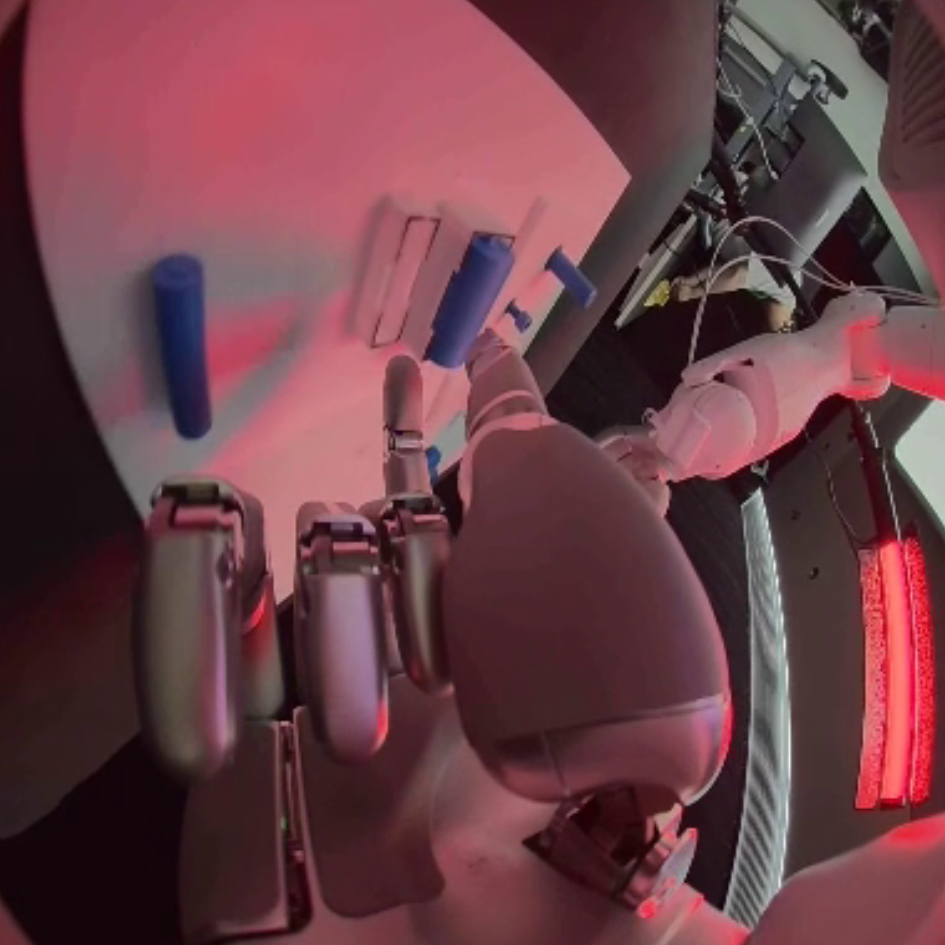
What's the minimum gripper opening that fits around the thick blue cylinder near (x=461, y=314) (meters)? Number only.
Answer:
0.022
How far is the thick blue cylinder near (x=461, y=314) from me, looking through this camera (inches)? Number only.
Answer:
6.1
